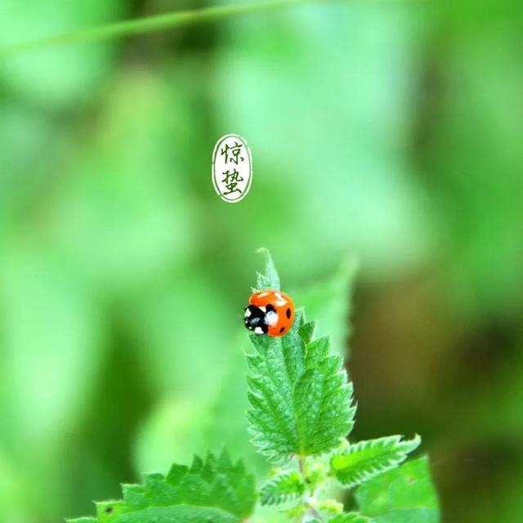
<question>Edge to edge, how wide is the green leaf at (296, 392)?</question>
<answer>about 1.3 cm</answer>
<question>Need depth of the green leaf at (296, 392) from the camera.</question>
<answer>about 16.1 cm</answer>
